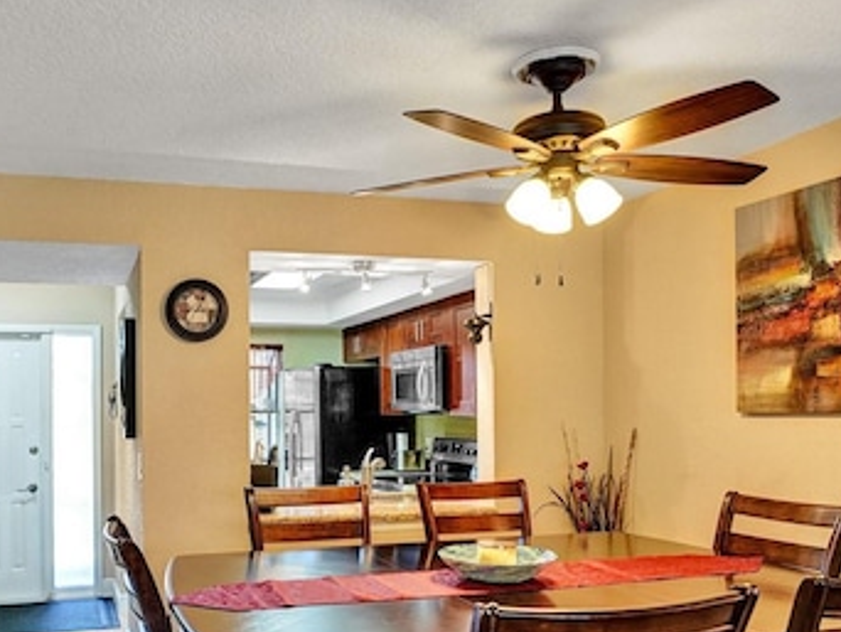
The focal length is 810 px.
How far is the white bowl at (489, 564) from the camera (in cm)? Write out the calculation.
Edge pixels: (437, 555), (556, 558)
Real size ≈ 31.6 cm
Apparent size = √((556 − 437)² + (558 − 555)²) = 119 px
Distance from the camera = focal length × real size ÷ apparent size = 810 × 31.6 ÷ 119 = 215.1 cm
